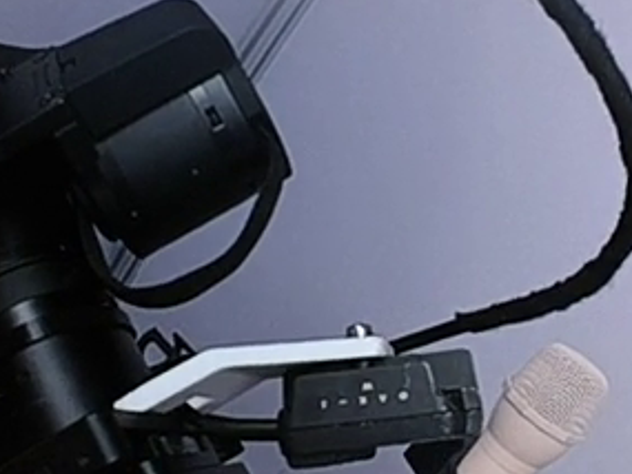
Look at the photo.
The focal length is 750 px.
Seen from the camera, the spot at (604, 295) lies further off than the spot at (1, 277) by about 444 mm.
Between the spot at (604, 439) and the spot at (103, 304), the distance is 560 mm.
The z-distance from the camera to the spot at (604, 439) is 642 mm.
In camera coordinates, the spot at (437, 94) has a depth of 736 mm.
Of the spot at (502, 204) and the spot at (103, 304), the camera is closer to the spot at (103, 304).
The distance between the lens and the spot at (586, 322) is 656 mm.
